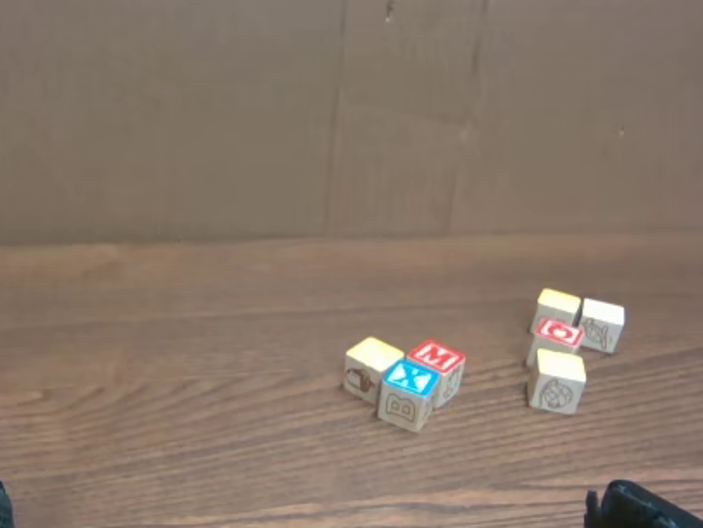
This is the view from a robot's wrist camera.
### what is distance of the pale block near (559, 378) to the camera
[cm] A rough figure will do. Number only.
37

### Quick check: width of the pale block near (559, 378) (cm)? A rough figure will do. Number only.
3

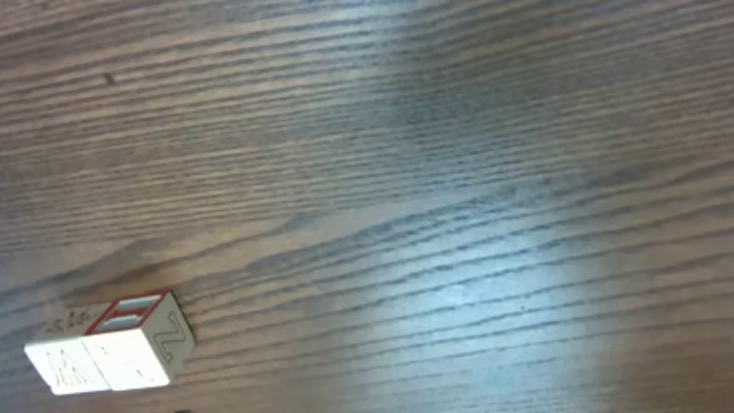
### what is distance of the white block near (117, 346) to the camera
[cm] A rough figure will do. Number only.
24

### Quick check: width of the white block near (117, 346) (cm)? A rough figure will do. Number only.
4

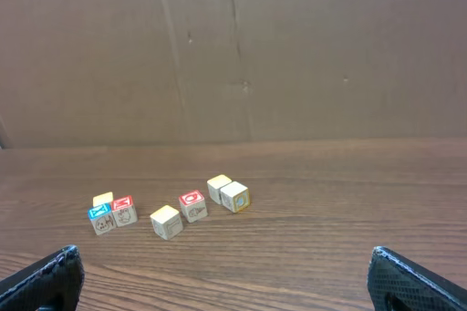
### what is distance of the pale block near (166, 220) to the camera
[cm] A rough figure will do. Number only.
39

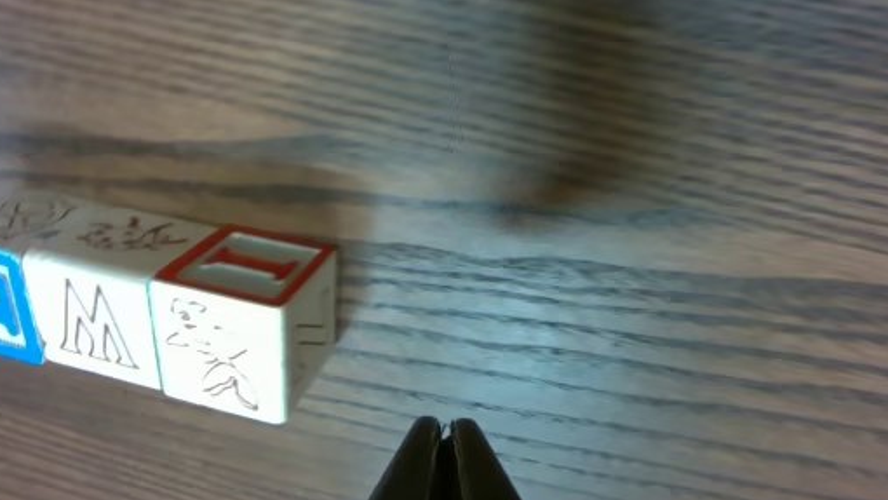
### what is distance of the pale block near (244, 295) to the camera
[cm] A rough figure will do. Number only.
11

